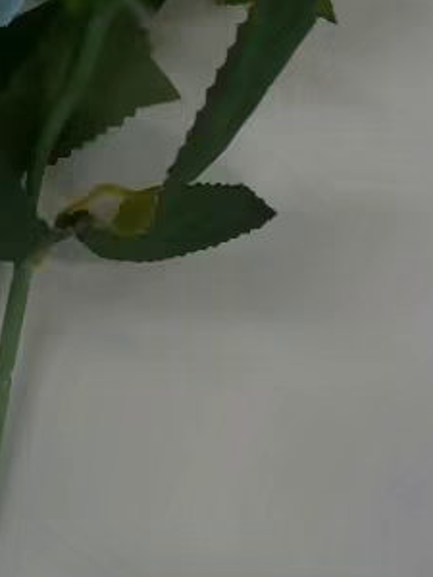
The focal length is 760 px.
Q: For this image, determine the depth of the spot at (72, 527).
A: Looks like 23.0 centimetres.
Q: distance from camera to the spot at (22, 491)?
A: That's 22.6 centimetres.
Q: how far away is the spot at (27, 139) from the camera in this shot
A: Depth: 18.9 centimetres.
Q: How far from the camera would you say the spot at (341, 479) is?
A: It's about 22.9 centimetres away.
Q: From the viewpoint of this shot, is the spot at (116, 516) under 50 centimetres away?
A: Yes.
